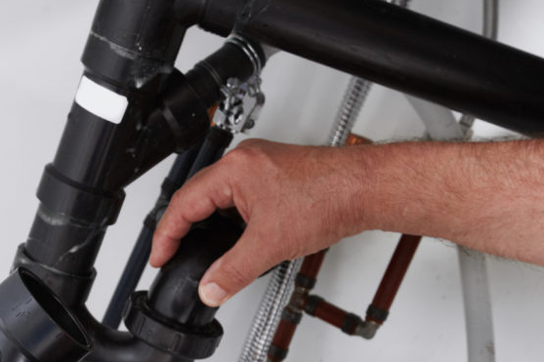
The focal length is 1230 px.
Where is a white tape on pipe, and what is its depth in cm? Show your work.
Location: (101, 100)
Edge pixels: (77, 87), (123, 114)
Span in pixels = sqrt((123 - 77)^2 + (114 - 87)^2) = 53 px
True span ≈ 3.1 cm
Distance from the camera = focal length * true span / span in pixels = 1230 * 3.1 / 53 = 71.9 cm
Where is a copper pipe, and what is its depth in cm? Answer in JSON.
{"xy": [277, 352], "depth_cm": 97.4}
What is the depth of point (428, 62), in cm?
73.4
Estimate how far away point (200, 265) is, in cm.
73.0
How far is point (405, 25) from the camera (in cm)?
73.0
